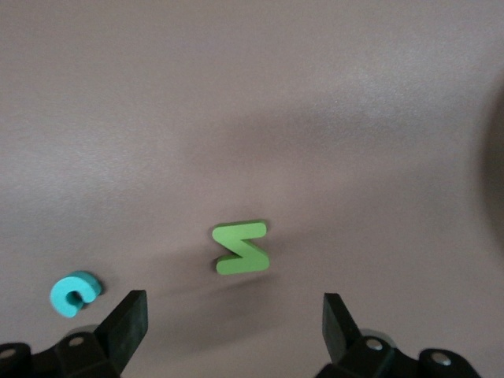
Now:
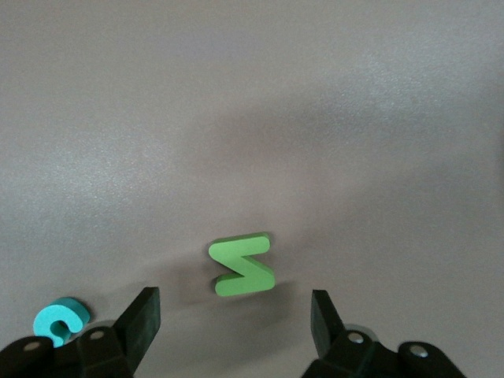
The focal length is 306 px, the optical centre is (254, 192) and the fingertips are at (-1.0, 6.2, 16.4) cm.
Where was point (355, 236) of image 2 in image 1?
[341, 226]
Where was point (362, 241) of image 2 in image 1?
[347, 231]
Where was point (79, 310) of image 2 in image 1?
[92, 283]
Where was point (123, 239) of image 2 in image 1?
[135, 220]
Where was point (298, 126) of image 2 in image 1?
[296, 127]
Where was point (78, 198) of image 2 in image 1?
[95, 182]
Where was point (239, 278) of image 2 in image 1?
[238, 259]
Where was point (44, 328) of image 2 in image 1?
[60, 298]
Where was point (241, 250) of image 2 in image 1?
[240, 234]
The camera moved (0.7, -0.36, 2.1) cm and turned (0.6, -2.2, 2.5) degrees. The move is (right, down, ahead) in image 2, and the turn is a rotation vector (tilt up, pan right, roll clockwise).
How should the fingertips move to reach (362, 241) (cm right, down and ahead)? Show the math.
Same point in image 1: (347, 231)
Lens distortion: small
Without the rotation = (347, 231) rotated by (-0.6, 2.2, -2.5) degrees = (362, 230)
Shift in y = 230 − 241 = -11 px
Pixels from centre = 230 − 192 = 38 px
Depth = (focal length × move down − pixels from centre × move ahead) ÷ shift = (306 × (-0.36) − 38 × 2.1) ÷ (-11) = (-110.16 − 79.8) ÷ (-11) = -189.96 ÷ (-11) = 17.3 cm
Right of the camera = (x − centre x) × depth ÷ focal length = (362 − 254) × 17.3 ÷ 306 = 6.1 cm
Down from the camera = (y − centre y) × depth ÷ focal length = (241 − 192) × 17.3 ÷ 306 = 2.8 cm
From the fingertips = (right, down, depth) − fingertips = (6.1, 2.8, 17.3) − (-1.0, 6.2, 16.4) = (7.1, -3.4, 0.9) cm
If I closed now, would that point be between the fingertips? no
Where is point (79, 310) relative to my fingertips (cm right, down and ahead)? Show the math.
Same point in image 1: (92, 283)
Lens distortion: small
Without the rotation = (92, 283) rotated by (-0.6, 2.2, -2.5) degrees = (110, 291)
Shift in x = 110 − 79 = 31 px
Pixels from centre = 110 − 254 = -144 px
Depth = (focal length × move right − pixels from centre × move ahead) ÷ shift = (306 × 0.7 − (-144) × 2.1) ÷ 31 = (214.2 − (-302.4)) ÷ 31 = 516.6 ÷ 31 = 16.7 cm
Right of the camera = (x − centre x) × depth ÷ focal length = (79 − 254) × 16.7 ÷ 306 = -9.6 cm
Down from the camera = (y − centre y) × depth ÷ focal length = (310 − 192) × 16.7 ÷ 306 = 6.4 cm
From the fingertips = (right, down, depth) − fingertips = (-9.6, 6.4, 16.7) − (-1.0, 6.2, 16.4) = (-8.6, 0.2, 0.3) cm
If I closed now, would that point be between the fingertips? no
